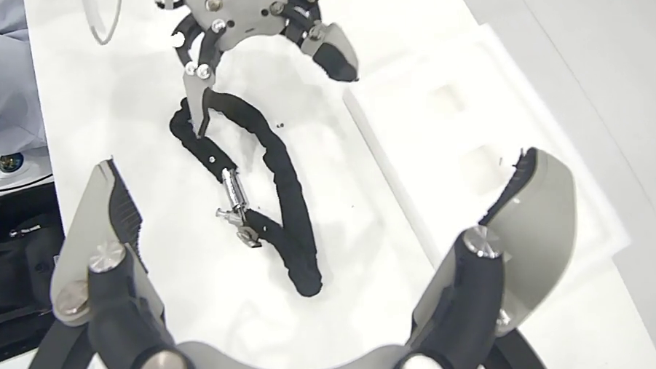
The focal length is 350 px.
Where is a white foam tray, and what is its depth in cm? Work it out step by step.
Position in the image: (448, 118)
Edges: (408, 219), (557, 124)
Size in the image = √((557 − 408)² + (219 − 124)²) = 177 px
Actual size ≈ 21.2 cm
Distance from the camera = focal length × actual size / size in the image = 350 × 21.2 / 177 = 41.9 cm
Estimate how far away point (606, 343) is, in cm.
37.3
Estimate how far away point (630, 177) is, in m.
1.019
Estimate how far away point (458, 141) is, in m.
0.408
